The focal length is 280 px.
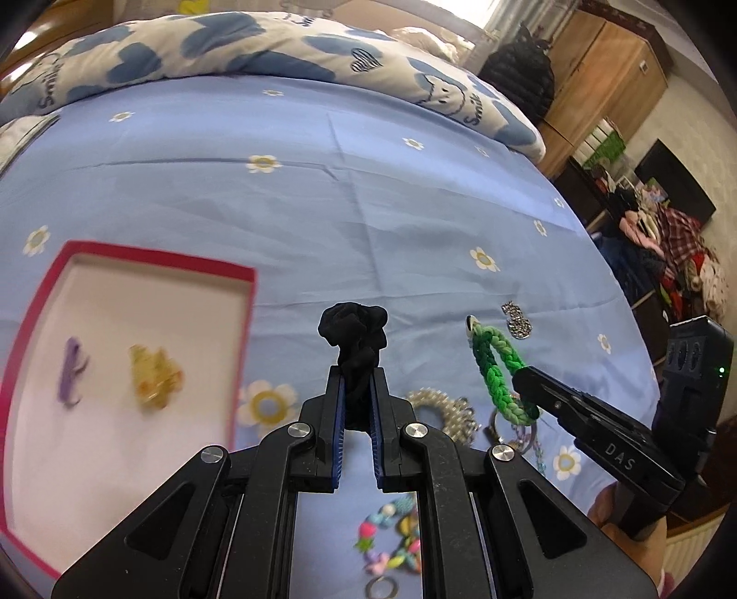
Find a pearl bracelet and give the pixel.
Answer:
(441, 408)

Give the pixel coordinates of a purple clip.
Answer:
(69, 369)

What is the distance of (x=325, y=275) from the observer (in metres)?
0.267

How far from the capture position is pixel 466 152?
0.623 meters

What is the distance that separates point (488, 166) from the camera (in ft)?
2.070

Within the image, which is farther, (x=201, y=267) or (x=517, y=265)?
(x=517, y=265)

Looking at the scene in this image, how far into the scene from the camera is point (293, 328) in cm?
22.9

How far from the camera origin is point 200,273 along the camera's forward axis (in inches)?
8.54

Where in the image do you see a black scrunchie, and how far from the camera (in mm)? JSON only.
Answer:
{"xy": [355, 330], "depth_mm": 118}

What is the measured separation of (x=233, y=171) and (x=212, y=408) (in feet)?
0.914

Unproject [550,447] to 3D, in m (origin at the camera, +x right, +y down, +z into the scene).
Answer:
(0.220, 0.162, 0.234)

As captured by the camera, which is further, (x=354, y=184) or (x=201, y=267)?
(x=354, y=184)

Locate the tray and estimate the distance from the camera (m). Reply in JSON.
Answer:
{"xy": [152, 261], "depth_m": 0.199}

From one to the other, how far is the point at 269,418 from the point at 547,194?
0.982 metres

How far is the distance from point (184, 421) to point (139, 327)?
0.086m

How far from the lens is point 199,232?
24.5cm

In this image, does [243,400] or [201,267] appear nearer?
[243,400]

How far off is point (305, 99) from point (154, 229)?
1.519 feet

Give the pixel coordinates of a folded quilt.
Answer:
(277, 51)

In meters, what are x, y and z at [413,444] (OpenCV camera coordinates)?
(0.017, 0.040, 0.073)

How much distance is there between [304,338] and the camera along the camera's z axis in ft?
0.746

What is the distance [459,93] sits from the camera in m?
0.666
